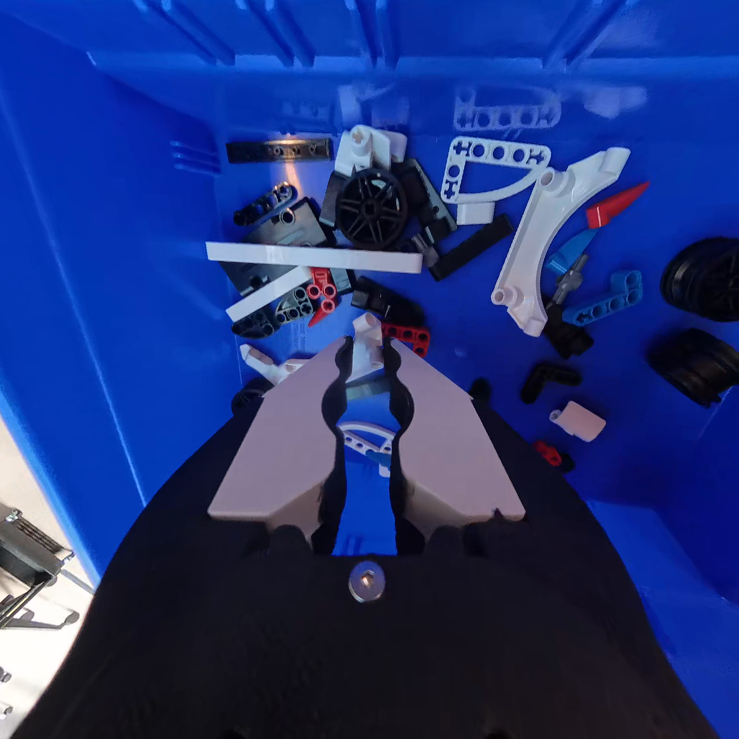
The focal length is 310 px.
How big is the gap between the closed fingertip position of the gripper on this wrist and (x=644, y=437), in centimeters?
16.1

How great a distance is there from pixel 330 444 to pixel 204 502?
3.0 centimetres

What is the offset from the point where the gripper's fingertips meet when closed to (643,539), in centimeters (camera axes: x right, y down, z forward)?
(15.3, 10.9, 2.0)

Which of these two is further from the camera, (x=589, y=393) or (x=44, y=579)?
(x=44, y=579)

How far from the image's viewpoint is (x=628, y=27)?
66 mm

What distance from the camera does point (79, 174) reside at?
0.096m

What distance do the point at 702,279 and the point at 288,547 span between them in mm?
171

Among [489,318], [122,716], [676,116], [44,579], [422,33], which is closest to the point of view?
[122,716]

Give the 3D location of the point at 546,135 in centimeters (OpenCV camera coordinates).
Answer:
(6.8, -9.0, 12.0)

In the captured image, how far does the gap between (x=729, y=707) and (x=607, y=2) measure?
227 mm

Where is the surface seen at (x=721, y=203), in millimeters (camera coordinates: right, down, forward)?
(140, -66, 124)

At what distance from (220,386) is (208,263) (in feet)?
0.216

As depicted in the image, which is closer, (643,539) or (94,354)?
(94,354)

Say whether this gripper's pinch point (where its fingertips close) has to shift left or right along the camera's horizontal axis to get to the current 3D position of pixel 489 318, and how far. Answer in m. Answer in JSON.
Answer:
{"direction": "right", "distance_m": 0.061}

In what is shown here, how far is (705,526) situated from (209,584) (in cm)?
23.3

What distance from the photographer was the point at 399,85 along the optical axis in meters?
0.092

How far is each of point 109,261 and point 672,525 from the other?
0.302m

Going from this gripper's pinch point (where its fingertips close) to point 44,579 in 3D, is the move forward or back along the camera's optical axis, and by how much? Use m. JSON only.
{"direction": "forward", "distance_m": 1.447}

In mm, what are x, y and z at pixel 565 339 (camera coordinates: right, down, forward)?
(95, -15, 150)

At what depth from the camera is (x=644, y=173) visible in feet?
0.405

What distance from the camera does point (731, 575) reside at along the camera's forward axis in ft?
0.485

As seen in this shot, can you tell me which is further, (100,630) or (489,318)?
(489,318)

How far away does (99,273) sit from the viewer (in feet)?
0.347

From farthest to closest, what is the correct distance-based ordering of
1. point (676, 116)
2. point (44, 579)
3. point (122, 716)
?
point (44, 579) → point (676, 116) → point (122, 716)

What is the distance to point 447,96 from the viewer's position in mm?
96

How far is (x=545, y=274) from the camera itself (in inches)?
5.68

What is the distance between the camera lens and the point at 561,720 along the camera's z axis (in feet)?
0.124
